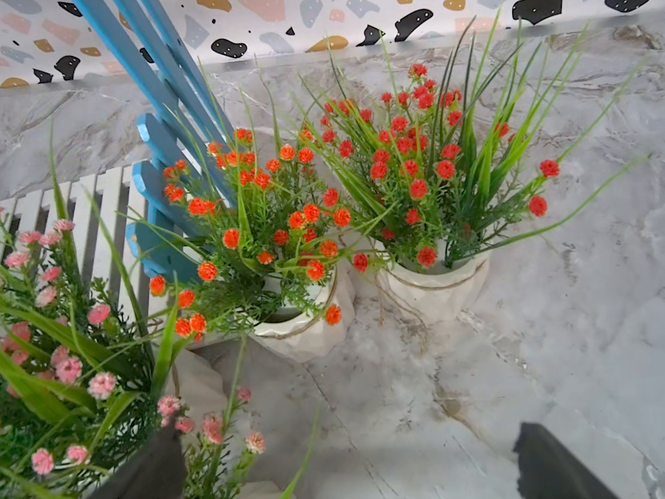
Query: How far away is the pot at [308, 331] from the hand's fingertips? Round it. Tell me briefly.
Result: The pot at [308, 331] lies roughly 17 cm from the fingertips.
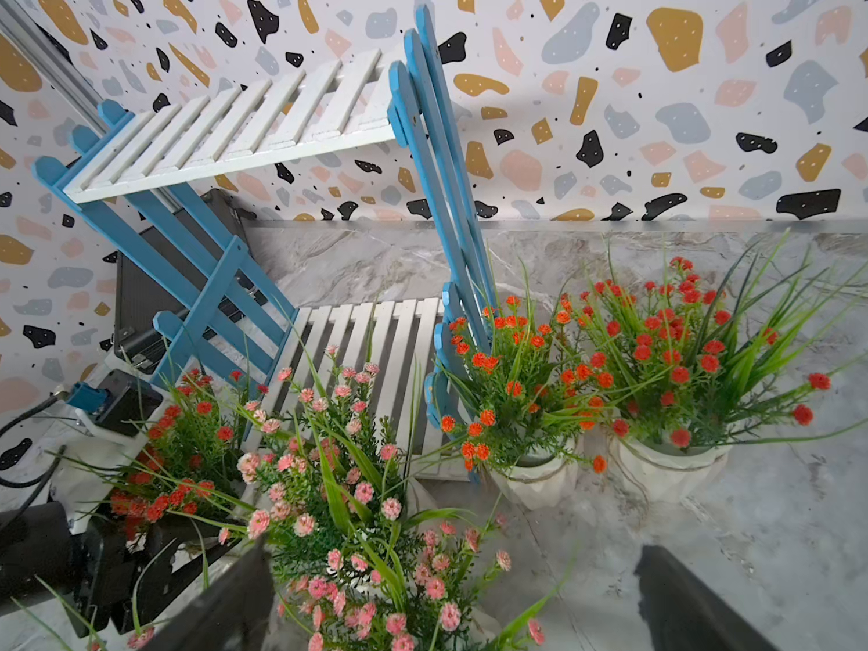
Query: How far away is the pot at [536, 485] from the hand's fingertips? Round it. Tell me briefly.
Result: The pot at [536, 485] lies roughly 22 cm from the fingertips.
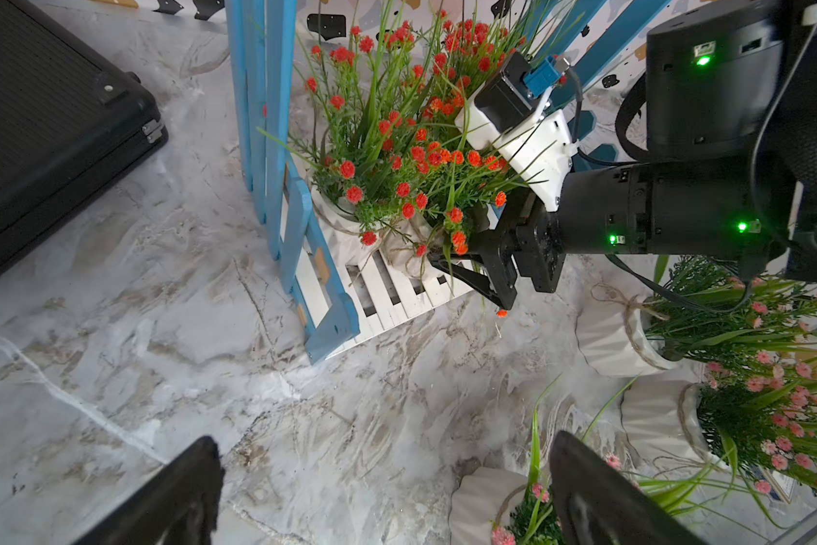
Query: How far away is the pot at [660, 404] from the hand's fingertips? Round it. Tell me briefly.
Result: The pot at [660, 404] lies roughly 43 cm from the fingertips.
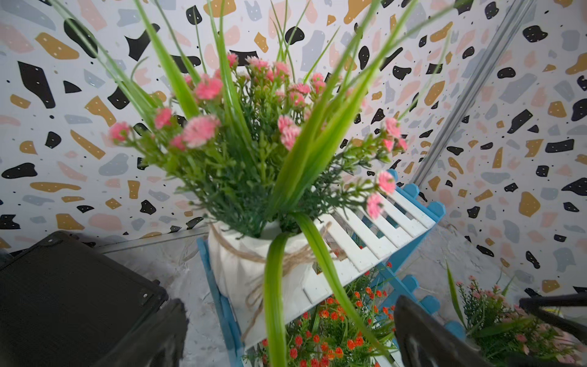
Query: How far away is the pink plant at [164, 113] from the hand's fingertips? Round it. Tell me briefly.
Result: The pink plant at [164, 113] lies roughly 10 cm from the fingertips.
